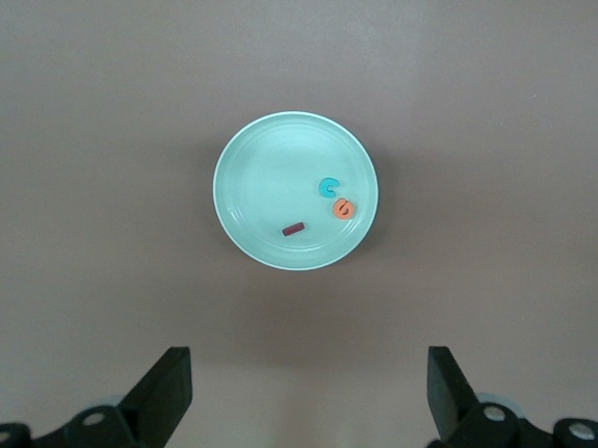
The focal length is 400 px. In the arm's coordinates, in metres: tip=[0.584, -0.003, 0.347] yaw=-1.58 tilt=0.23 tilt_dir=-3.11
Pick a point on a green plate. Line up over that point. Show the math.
Green plate: pixel (271, 169)
Going straight down, the gripper lands at: (324, 165)
Gap right in the picture ≈ -0.065 m
Gap up in the picture ≈ -0.004 m
Picture right, in the arm's axes = (cos(yaw), sin(yaw)) = (cos(-1.58), sin(-1.58)) = (-0.009, -1.000)
Picture up, in the arm's axes = (-sin(yaw), cos(yaw)) = (1.000, -0.009)
Move = gap right · picture right + gap up · picture up = -0.065 · (-0.009, -1.000) + (-0.004) · (1.000, -0.009) = (-0.003, 0.065) m
Goal = tip + move = (0.584, -0.003) + (-0.003, 0.065) = (0.581, 0.062) m
Distance to move = √((-0.003)² + 0.065²) = 0.065 m
Lined up before the move (within 0.02 m)? 0.065 ≥ 0.02, so no
